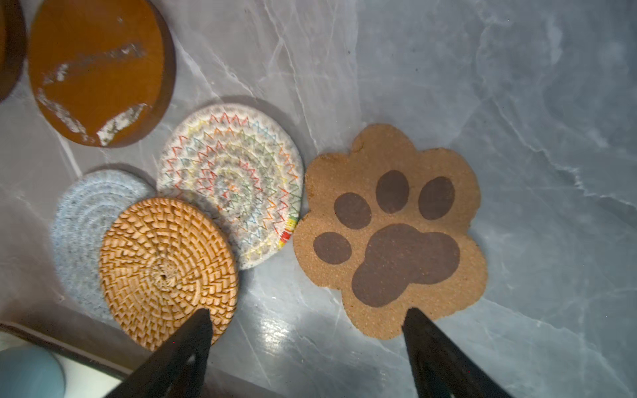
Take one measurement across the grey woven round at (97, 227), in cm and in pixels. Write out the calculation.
True span ~ 10.6 cm
Edge pixels: (75, 301), (115, 169)
Apparent span = sqrt((115 - 75)**2 + (301 - 169)**2) = 138 px
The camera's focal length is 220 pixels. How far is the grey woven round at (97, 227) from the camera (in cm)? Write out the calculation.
Distance = focal length * true span / apparent span = 220 * 10.6 / 138 = 16.9 cm
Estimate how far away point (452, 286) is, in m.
0.138
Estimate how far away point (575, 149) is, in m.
0.128
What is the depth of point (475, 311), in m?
0.143
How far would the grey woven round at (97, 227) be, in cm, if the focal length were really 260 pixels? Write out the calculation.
Distance = focal length * true span / apparent span = 260 * 10.6 / 138 = 20.0 cm
